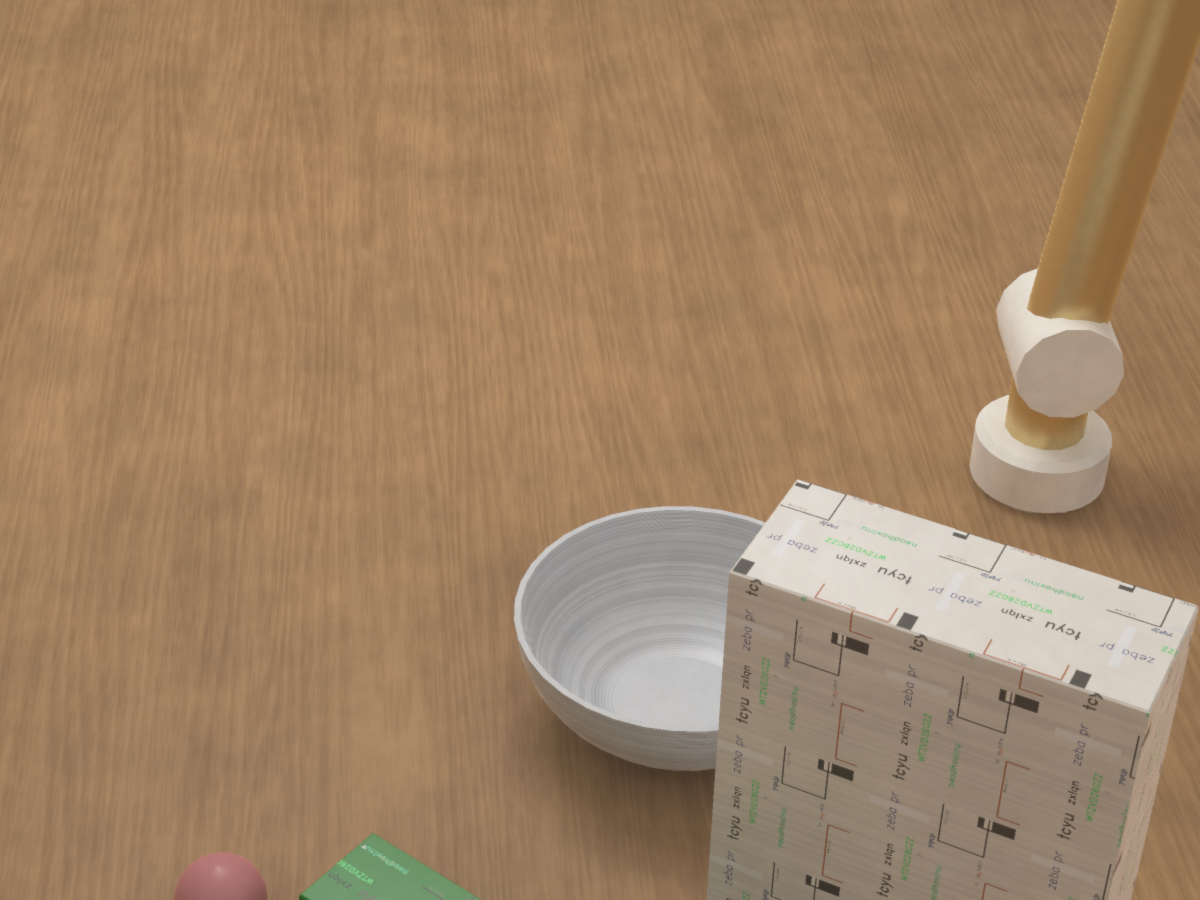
The bowl at <635, 630> is how far from the camera? [meters] Use a full sentence. Measured from the camera, the bowl at <635, 630> is 1.150 metres away.
How far apart are the spot at <1126, 607> and the bowl at <635, 630> in real space, point to point? [meters] Use a full sentence. The Euclidean distance from the spot at <1126, 607> to the bowl at <635, 630> measures 0.354 metres.
The spot at <185, 647> is how far from the camera? [meters] Use a full sentence. The distance from the camera to the spot at <185, 647> is 1.149 metres.
Which one is closer up, the spot at <509, 13> or the spot at <574, 664>? Use a full sentence. In the comparison between the spot at <509, 13> and the spot at <574, 664>, the closer to the camera is the spot at <574, 664>.
